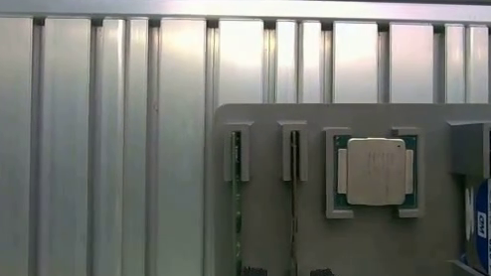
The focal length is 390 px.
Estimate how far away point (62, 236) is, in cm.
26.4
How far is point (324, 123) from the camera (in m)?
0.26
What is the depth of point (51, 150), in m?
0.27
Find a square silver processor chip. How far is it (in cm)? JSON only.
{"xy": [375, 158], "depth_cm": 25.1}
